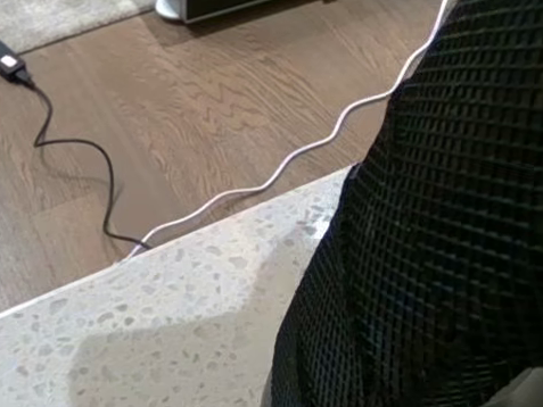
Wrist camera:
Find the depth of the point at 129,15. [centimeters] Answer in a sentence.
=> Seen from the camera, the point at 129,15 lies at a depth of 160.7 centimeters.
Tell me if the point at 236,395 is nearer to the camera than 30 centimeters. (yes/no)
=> Yes
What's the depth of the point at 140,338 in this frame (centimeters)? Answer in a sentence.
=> The depth of the point at 140,338 is 21.9 centimeters.
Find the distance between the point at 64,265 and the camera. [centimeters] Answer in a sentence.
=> From the viewpoint of this photo, the point at 64,265 is 121.9 centimeters away.
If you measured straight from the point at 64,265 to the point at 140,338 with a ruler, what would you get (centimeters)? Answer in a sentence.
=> Measured point to point, the point at 64,265 and the point at 140,338 are 105.0 centimeters apart.
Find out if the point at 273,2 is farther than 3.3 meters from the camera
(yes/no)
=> No
